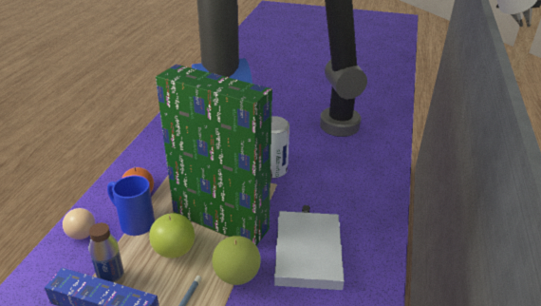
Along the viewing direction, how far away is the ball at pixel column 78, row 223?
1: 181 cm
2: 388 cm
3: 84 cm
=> 3
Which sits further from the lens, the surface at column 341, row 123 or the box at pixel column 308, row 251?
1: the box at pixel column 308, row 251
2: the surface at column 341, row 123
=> 2
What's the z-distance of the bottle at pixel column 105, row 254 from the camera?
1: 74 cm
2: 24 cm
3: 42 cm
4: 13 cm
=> 1
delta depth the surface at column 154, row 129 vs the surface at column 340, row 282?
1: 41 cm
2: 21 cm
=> 1
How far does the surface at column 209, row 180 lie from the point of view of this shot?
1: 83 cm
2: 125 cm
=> 1
